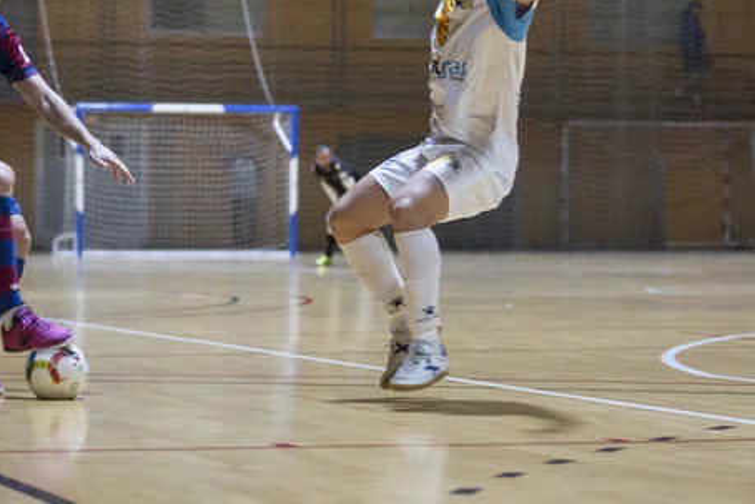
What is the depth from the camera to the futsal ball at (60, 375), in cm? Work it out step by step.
Opposite edges: (25, 371), (88, 371)
True span across the view ≈ 23.9 cm
Span in the image = 88 - 25 = 63 px
Focal length ≈ 2680 px
Depth = focal length · true span / span in the image = 2680 · 23.9 / 63 = 1016.7 cm
